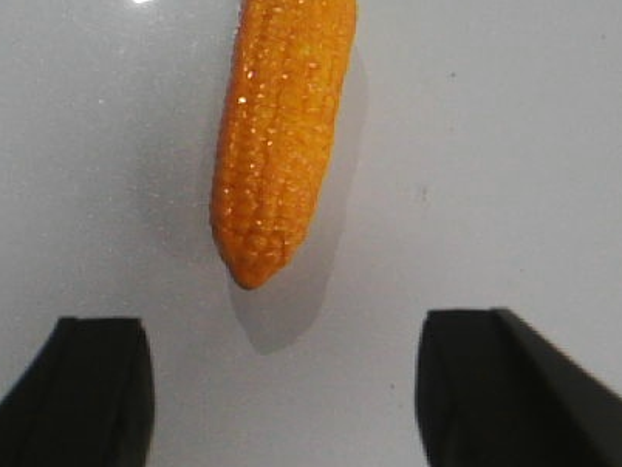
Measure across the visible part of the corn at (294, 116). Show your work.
Physical size: about 3.9 cm
Endpoints: (225, 105), (332, 122)
Size in pixels = sqrt((332 - 225)^2 + (122 - 105)^2) = 108 px
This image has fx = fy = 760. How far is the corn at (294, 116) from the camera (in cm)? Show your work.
Distance = focal length * physical size / size in pixels = 760 * 3.9 / 108 = 27.4 cm
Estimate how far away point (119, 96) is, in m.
0.313
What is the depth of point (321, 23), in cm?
28.0
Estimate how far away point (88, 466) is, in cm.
7.8
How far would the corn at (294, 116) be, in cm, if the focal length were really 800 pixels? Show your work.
Distance = focal length * physical size / size in pixels = 800 * 3.9 / 108 = 28.9 cm
